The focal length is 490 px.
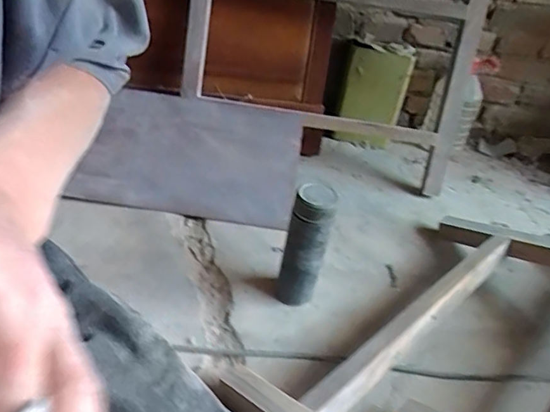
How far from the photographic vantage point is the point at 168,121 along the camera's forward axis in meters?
1.112

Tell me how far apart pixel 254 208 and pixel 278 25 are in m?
0.455

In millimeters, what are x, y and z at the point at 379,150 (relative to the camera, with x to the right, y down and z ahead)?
(292, -156, 1406)

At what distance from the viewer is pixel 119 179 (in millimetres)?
1062

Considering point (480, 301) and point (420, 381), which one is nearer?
point (420, 381)

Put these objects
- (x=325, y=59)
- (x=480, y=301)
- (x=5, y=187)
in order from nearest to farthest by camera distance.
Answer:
(x=5, y=187) → (x=480, y=301) → (x=325, y=59)

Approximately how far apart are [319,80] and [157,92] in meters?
0.398

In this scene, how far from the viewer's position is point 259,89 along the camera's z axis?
3.995 feet

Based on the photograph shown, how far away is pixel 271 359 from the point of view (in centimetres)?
77.3

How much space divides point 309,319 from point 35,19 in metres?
0.672

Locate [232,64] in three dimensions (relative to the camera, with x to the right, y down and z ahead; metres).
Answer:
(-0.106, -0.349, 1.217)

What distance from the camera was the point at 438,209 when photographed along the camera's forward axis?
1193 millimetres

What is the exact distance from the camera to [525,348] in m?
0.891

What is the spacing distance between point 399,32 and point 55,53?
1216mm

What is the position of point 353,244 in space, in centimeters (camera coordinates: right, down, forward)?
(16.2, 8.1, 103.1)

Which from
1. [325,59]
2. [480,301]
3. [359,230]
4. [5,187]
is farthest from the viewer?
[325,59]

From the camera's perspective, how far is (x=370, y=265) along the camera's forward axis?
984mm

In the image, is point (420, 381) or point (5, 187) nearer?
point (5, 187)

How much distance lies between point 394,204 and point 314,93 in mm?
340

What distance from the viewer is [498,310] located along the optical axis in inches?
37.61

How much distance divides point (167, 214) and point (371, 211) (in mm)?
457

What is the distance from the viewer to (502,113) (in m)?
1.581

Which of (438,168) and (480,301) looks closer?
(480,301)
